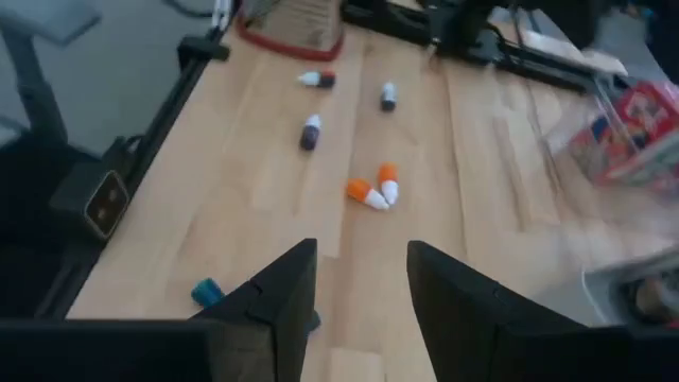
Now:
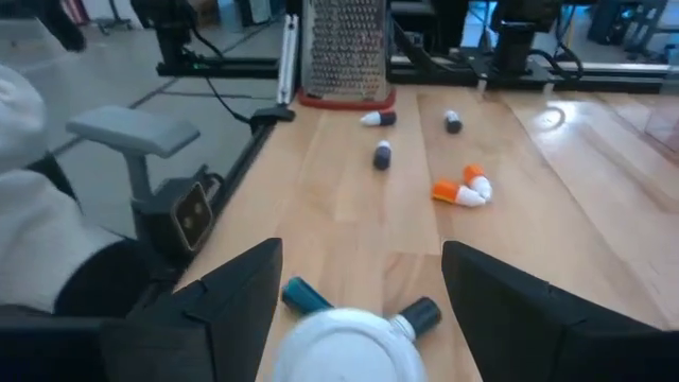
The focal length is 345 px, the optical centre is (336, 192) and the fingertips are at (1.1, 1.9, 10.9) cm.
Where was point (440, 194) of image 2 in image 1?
[352, 193]
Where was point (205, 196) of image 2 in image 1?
[119, 180]
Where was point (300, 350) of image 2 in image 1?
out of view
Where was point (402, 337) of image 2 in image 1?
out of view
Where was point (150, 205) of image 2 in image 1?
[58, 200]
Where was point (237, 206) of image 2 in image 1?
[153, 178]
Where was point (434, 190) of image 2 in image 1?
[348, 187]
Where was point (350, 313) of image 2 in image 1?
out of view
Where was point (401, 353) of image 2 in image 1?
out of view
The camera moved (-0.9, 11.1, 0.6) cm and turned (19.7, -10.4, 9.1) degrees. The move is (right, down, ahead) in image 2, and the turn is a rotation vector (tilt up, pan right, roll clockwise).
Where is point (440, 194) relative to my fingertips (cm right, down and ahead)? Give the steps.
Match in image 1: (352, 193)
Lens distortion: small
Corrected for the turn = (352, 193) rotated by (-19.7, 10.4, -9.1) degrees = (429, 310)
Parallax in y = 310 - 194 = 116 px
Pixels from centre = 310 - 192 = 118 px
Depth = (focal length * move down - pixels from centre * move ahead) / parallax = (345 * 11.1 - 118 * 0.6) / 116 = (3829.5 - 70.8) / 116 = 3758.7 / 116 = 32.4 cm
Right of the camera = (x - centre x) * depth / focal length = (440 - 336) * 32.4 / 345 = 9.8 cm
Down from the camera = (y - centre y) * depth / focal length = (194 - 192) * 32.4 / 345 = 0.2 cm
From the fingertips = (right, down, depth) - fingertips = (9.8, 0.2, 32.4) - (1.1, 1.9, 10.9) = (8.7, -1.7, 21.5) cm
Between the fingers? no
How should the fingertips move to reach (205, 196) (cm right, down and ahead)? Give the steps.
Match in image 1: (119, 180)
Lens distortion: small
Corrected for the turn = (119, 180) rotated by (-19.7, 10.4, -9.1) degrees = (198, 327)
Parallax in y = 327 - 196 = 131 px
Pixels from centre = 327 - 192 = 135 px
Depth = (focal length * move down - pixels from centre * move ahead) / parallax = (345 * 11.1 - 135 * 0.6) / 131 = (3829.5 - 81) / 131 = 3748.5 / 131 = 28.6 cm
Right of the camera ~ -11.0 cm
Down from the camera ~ 0.4 cm
From the fingertips = (right, down, depth) - fingertips = (-11.0, 0.4, 28.6) - (1.1, 1.9, 10.9) = (-12.1, -1.5, 17.7) cm
Between the fingers? no
